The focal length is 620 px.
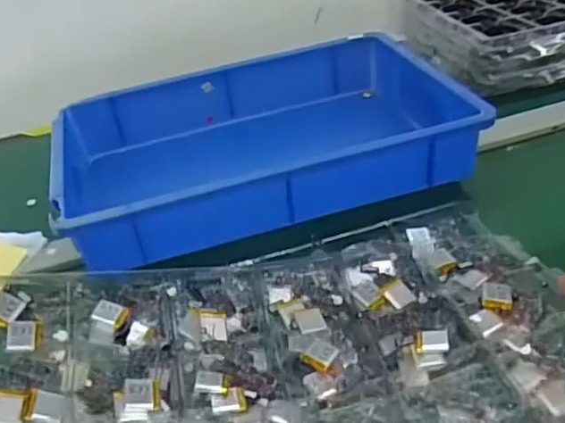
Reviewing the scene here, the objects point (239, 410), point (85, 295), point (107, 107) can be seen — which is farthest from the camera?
point (107, 107)

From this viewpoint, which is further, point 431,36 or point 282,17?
point 282,17

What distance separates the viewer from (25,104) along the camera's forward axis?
1567 mm

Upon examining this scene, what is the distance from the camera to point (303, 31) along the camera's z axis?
1.876 m

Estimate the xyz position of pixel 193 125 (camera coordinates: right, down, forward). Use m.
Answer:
(-0.116, -0.112, 0.807)

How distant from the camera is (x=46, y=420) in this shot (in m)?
0.373

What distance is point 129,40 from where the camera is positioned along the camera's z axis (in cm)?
169.4

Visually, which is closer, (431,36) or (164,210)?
(164,210)

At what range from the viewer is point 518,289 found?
0.475 metres

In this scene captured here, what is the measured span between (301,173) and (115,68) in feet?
4.098

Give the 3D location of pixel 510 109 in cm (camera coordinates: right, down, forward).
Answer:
(29.5, -13.3, 82.0)

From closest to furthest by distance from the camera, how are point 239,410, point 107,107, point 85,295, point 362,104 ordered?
point 239,410
point 85,295
point 107,107
point 362,104

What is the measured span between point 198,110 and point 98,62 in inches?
38.41

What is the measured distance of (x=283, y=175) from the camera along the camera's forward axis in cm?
58.5

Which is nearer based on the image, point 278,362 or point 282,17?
point 278,362

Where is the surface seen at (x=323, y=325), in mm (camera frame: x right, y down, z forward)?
(30, 84, 463)

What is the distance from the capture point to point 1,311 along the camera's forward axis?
427mm

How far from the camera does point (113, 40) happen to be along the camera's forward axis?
1.663 meters

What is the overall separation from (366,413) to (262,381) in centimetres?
7.3

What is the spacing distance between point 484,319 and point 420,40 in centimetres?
55.3

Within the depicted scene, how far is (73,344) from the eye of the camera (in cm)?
42.3

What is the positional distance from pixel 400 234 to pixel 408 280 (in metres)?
0.100

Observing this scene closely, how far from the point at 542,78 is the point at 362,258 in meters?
0.403
